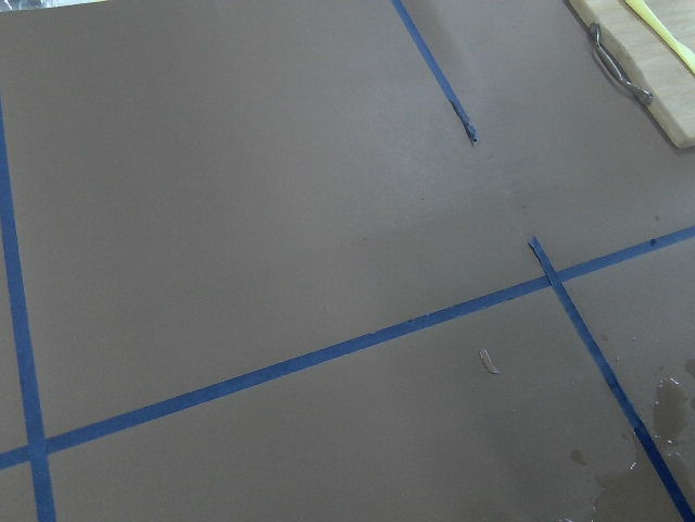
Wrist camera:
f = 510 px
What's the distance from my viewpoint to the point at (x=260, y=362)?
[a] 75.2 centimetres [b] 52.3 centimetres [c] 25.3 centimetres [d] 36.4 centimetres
[d]

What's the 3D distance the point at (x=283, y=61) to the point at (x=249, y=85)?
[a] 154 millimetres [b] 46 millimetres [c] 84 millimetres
[b]

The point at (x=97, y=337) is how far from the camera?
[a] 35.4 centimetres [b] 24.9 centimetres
[a]

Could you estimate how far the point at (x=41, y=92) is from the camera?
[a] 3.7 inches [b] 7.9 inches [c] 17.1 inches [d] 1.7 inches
[c]

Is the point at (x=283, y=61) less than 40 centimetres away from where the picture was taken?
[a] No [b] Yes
[a]

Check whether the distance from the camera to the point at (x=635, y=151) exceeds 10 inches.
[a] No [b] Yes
[b]

